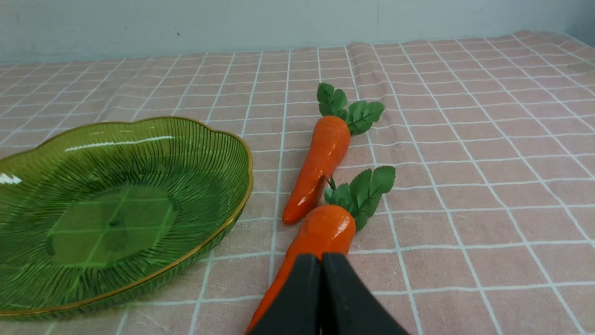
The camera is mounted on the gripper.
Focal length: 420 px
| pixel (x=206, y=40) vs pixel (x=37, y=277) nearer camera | Pixel (x=37, y=277) |
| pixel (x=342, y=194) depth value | 32 centimeters |
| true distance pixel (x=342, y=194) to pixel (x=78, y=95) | 46 centimeters |
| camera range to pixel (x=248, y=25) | 70 centimeters |
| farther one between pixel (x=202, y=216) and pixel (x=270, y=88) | Pixel (x=270, y=88) |
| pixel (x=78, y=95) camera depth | 60 centimeters |
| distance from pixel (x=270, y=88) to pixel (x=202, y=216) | 28 centimeters |
